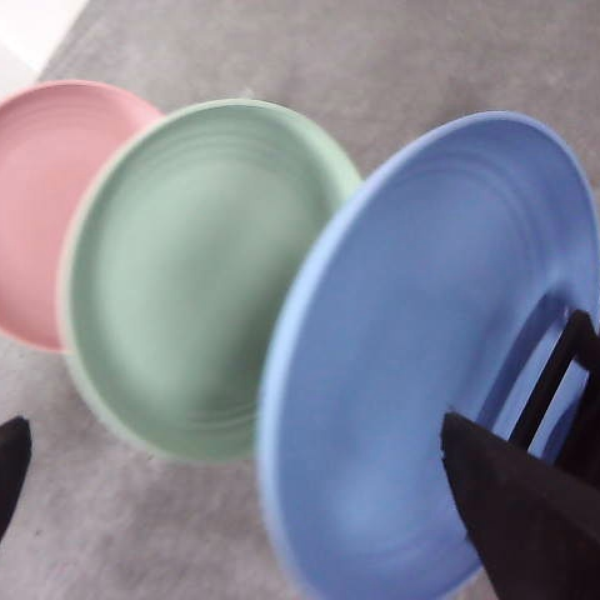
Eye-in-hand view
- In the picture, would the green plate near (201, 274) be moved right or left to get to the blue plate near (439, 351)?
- Right
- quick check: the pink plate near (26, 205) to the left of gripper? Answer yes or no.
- Yes
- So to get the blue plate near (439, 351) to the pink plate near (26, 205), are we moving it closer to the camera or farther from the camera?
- Farther
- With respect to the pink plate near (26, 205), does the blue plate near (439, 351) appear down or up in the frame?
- Down
